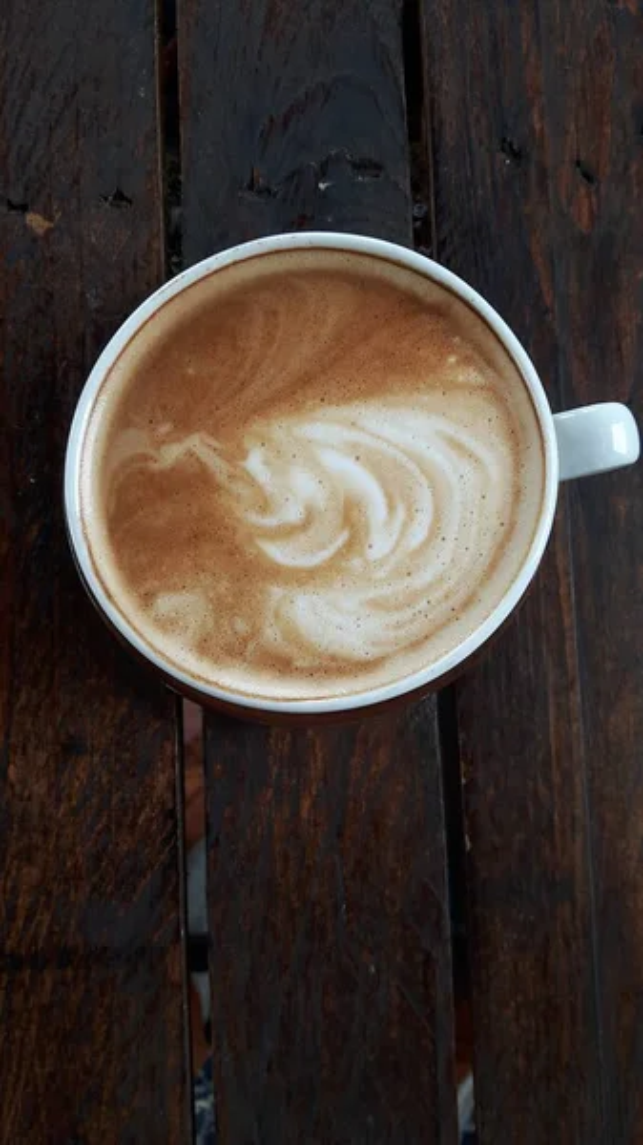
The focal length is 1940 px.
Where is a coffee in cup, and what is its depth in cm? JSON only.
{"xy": [311, 476], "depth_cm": 37.5}
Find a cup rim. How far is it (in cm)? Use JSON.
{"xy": [342, 247], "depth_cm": 37.6}
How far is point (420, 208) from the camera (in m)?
0.430
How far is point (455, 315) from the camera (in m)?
0.379
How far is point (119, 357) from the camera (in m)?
0.373
